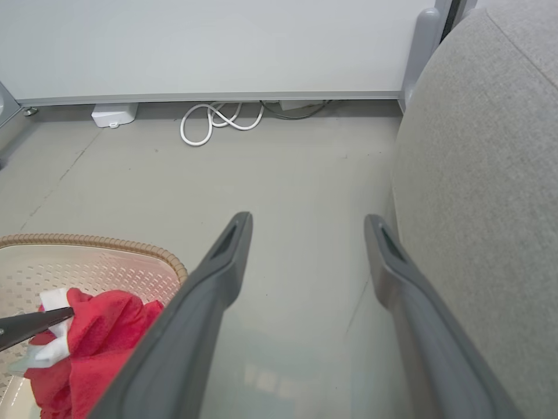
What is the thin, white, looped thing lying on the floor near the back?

A cable

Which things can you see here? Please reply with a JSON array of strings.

["basket", "red and white cloth", "white cable", "dark cable", "small white box", "white panel", "grey upholstered furniture", "gripper fingers", "floor"]

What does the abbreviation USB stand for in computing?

Universal Serial Bus

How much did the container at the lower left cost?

The photo can't tell me its price.

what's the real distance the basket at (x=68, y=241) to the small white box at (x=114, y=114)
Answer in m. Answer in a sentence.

Between the basket at (x=68, y=241) and the small white box at (x=114, y=114), the distance is 0.501 m.

